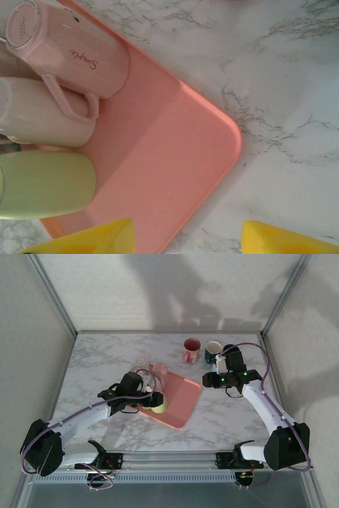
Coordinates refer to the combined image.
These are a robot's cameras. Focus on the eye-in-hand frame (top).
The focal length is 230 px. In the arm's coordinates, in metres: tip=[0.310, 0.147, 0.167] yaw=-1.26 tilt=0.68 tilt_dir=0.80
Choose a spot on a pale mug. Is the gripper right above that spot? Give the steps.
Pale mug: pixel (40, 111)
Going straight down, the gripper lands at: (242, 199)
Error right in the image ≈ -0.199 m
Error up in the image ≈ 0.092 m
Image right, in the arm's axes = (cos(yaw), sin(yaw)) = (cos(-1.26), sin(-1.26)) = (0.306, -0.952)
Image up, in the arm's axes = (-sin(yaw), cos(yaw)) = (0.952, 0.306)
Move = error right × image right + error up × image up = -0.199 × (0.306, -0.952) + 0.092 × (0.952, 0.306) = (0.027, 0.218) m
Target = tip + move = (0.310, 0.147) + (0.027, 0.218) = (0.337, 0.365) m
Distance to move = √(0.027² + 0.218²) = 0.220 m
Lined up (within 0.02 m)? 0.220 ≥ 0.02, so no
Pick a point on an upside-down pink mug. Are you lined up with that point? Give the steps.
Upside-down pink mug: pixel (70, 52)
Going straight down, the gripper lands at: (242, 199)
Error right in the image ≈ -0.150 m
Error up in the image ≈ 0.144 m
Image right, in the arm's axes = (cos(yaw), sin(yaw)) = (cos(-1.26), sin(-1.26)) = (0.306, -0.952)
Image up, in the arm's axes = (-sin(yaw), cos(yaw)) = (0.952, 0.306)
Move = error right × image right + error up × image up = -0.150 × (0.306, -0.952) + 0.144 × (0.952, 0.306) = (0.091, 0.187) m
Target = tip + move = (0.310, 0.147) + (0.091, 0.187) = (0.401, 0.334) m
Distance to move = √(0.091² + 0.187²) = 0.208 m
Lined up (within 0.02 m)? 0.208 ≥ 0.02, so no
